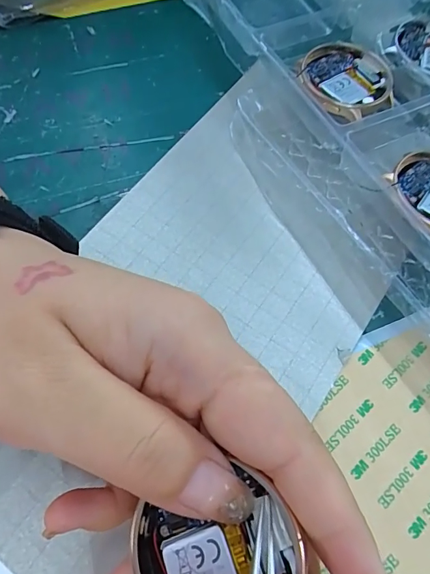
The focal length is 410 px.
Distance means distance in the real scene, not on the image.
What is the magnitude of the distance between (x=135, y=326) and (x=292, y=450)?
0.046 meters

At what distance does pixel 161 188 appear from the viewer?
20.9 cm

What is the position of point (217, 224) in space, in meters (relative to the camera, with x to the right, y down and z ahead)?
(0.001, -0.031, 0.201)

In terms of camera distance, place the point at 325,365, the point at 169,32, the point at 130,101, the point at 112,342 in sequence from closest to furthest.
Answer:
the point at 112,342 < the point at 325,365 < the point at 130,101 < the point at 169,32

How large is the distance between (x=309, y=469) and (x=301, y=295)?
0.329ft

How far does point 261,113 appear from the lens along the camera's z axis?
208 mm

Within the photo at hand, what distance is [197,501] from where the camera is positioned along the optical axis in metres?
0.095

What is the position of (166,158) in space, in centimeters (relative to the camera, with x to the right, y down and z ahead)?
(-2.6, -6.8, 21.7)

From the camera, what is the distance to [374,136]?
194mm

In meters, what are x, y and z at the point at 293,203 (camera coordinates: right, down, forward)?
(0.039, -0.041, 0.202)

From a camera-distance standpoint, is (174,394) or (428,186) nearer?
(174,394)

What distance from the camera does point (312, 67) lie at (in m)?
0.205

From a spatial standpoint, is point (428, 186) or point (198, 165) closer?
point (428, 186)

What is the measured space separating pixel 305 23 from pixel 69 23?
154 millimetres

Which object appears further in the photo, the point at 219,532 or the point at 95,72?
the point at 95,72

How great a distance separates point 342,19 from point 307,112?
0.218 feet

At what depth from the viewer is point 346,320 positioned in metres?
0.180

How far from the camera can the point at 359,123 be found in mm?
193

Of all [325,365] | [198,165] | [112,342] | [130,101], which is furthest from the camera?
[130,101]

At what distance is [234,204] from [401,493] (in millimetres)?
142

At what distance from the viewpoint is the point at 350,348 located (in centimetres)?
17.2

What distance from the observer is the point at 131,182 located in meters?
0.211

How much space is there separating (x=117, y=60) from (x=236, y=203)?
0.128m
